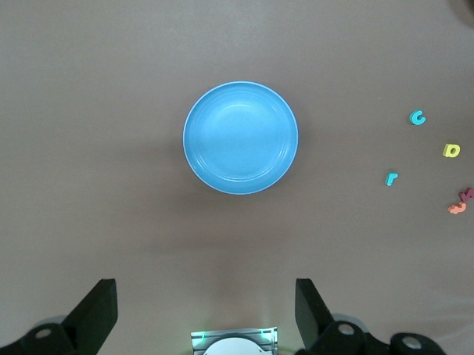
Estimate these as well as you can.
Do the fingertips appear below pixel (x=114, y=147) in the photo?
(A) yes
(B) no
A

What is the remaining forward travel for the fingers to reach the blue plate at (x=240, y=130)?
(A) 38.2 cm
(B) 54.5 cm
A

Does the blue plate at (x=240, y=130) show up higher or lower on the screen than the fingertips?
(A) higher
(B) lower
A

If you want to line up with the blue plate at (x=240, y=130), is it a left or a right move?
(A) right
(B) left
A

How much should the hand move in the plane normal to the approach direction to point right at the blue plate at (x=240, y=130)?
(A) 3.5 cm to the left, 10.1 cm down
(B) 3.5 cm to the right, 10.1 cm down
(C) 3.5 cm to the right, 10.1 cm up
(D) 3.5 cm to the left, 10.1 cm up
C

